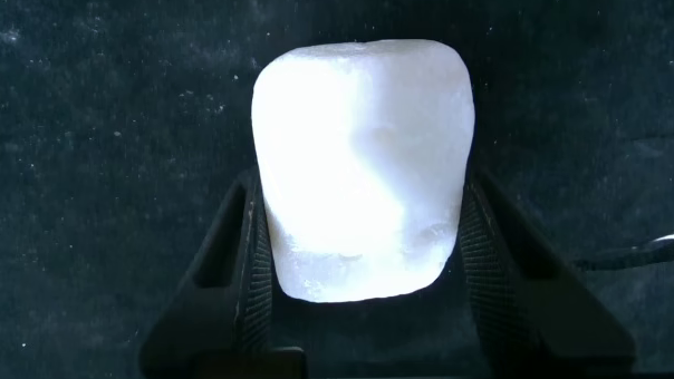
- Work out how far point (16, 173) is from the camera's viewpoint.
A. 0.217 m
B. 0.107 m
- B
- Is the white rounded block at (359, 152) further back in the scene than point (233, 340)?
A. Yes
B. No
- A
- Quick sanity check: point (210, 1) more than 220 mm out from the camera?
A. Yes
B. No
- B
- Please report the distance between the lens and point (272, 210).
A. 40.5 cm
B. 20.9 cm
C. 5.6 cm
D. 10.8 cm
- D
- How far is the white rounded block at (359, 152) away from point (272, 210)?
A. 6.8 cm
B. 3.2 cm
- B
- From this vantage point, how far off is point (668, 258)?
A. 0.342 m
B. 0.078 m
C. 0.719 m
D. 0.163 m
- D
